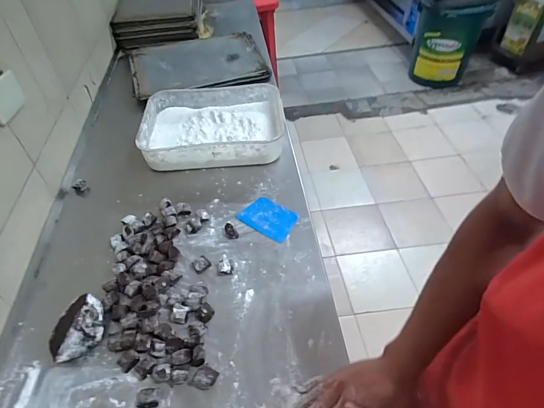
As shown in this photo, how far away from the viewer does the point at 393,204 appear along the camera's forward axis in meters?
1.944

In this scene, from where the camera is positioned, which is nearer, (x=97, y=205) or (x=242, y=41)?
(x=97, y=205)

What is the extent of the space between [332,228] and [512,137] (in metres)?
1.485

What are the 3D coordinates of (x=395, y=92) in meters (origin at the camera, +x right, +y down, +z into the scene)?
(0.884, -0.804, 2.651)

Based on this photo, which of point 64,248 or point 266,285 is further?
point 64,248

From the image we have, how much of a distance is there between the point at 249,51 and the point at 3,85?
2.797 ft

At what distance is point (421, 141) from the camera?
226.4 centimetres

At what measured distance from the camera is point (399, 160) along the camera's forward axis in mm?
2163

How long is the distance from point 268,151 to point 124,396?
60.9 cm

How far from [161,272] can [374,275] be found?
120.4 centimetres

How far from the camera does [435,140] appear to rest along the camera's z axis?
2.260 meters

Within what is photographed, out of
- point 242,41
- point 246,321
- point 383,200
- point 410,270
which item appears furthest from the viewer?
point 383,200

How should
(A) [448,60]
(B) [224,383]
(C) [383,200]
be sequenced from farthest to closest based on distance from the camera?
(A) [448,60]
(C) [383,200]
(B) [224,383]

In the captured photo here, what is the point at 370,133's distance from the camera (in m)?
2.319

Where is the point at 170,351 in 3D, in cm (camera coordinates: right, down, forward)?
(-17.5, 25.3, 59.7)

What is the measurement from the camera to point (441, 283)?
47.4cm

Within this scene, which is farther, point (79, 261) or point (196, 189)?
point (196, 189)

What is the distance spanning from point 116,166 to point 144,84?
34.0cm

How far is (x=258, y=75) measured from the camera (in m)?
1.223

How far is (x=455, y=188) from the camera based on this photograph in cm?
198.7

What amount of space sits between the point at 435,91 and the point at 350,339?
77.64 inches

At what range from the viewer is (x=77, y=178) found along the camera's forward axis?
0.918 metres

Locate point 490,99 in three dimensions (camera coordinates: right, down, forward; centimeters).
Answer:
(143.0, -69.2, 247.2)
